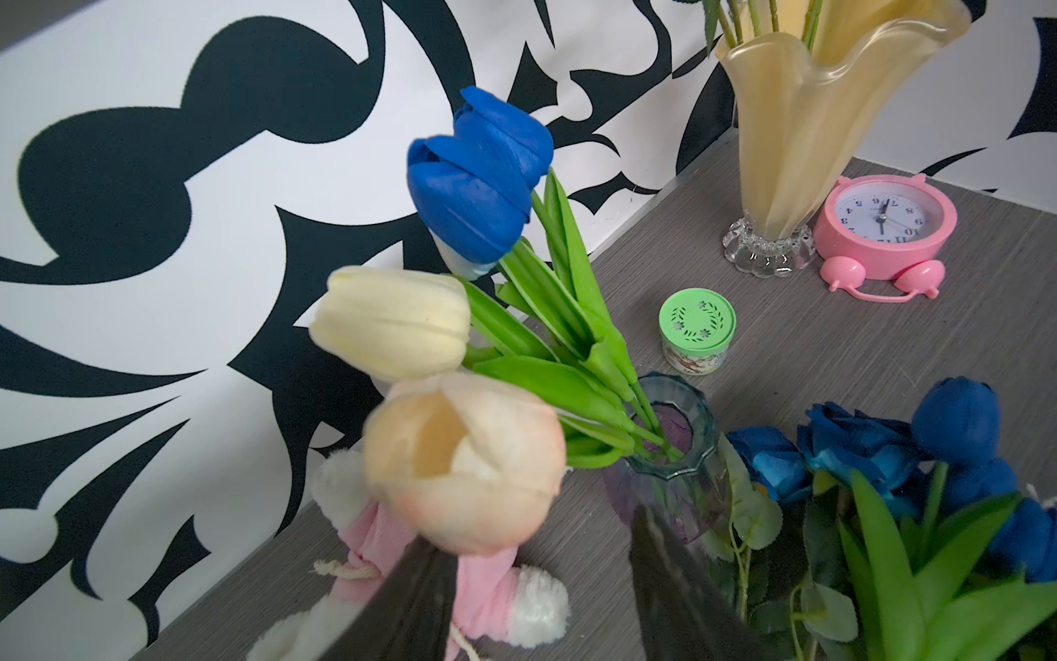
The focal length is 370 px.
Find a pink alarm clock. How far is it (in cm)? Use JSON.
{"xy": [886, 223], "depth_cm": 37.9}
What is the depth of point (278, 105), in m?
0.251
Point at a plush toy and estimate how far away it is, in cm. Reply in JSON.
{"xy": [512, 602], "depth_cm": 26.8}
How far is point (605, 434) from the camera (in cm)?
18.2
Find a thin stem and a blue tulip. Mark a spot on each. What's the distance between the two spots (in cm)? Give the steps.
Thin stem: at (941, 466), depth ≈ 20.9 cm
Blue tulip: at (493, 122), depth ≈ 13.9 cm
Offset in the image plane ≈ 28.7 cm
Depth offset = 20.9 − 13.9 = 7.0 cm
Straight-line distance = √(offset in the image plane² + depth offset²) = √(28.7² + 7.0²) = 29.5 cm
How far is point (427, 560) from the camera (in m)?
0.072
